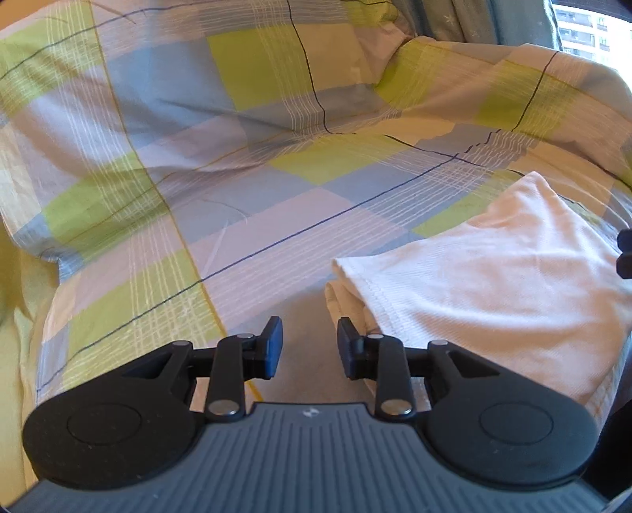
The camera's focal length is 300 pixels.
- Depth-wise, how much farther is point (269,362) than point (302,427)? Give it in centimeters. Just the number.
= 4.4
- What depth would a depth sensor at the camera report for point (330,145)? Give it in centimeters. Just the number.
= 46.5
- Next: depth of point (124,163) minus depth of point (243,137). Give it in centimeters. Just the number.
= -10.7
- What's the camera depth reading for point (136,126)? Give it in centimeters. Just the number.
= 32.7
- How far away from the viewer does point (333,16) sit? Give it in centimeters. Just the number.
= 45.8
